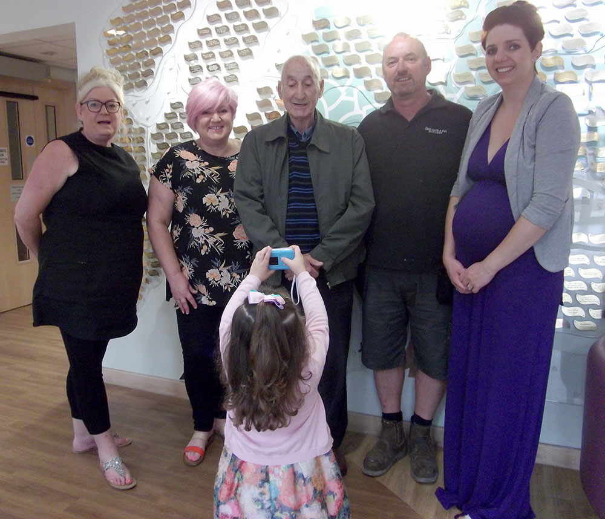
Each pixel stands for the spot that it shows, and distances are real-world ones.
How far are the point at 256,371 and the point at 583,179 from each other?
1.56 metres

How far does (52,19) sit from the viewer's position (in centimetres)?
297

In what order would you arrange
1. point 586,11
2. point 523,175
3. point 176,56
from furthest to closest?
point 176,56 > point 586,11 > point 523,175

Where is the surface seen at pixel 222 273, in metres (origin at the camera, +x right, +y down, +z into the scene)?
(-0.34, 0.06, 2.14)

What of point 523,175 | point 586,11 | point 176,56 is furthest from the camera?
point 176,56

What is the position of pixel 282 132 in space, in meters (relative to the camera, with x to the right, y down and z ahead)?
(-0.08, -0.49, 1.95)

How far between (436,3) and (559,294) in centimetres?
129

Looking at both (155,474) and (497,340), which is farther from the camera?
(155,474)

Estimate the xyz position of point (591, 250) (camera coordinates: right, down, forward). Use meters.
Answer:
(1.17, -0.04, 2.04)

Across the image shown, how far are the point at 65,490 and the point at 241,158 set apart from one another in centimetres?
153

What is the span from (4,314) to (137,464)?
9.94 ft

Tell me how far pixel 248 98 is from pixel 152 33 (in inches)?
26.5

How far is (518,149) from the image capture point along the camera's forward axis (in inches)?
62.9

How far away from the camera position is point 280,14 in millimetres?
2359

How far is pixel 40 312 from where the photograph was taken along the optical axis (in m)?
1.98

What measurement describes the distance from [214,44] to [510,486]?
2332mm

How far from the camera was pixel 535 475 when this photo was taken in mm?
2162

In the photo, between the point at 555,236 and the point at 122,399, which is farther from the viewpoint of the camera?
the point at 122,399

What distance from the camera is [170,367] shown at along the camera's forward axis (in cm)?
294

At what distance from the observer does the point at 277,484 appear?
4.40 feet

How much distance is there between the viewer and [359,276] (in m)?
2.21

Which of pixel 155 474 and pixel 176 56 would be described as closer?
pixel 155 474

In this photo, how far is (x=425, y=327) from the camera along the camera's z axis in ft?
6.82
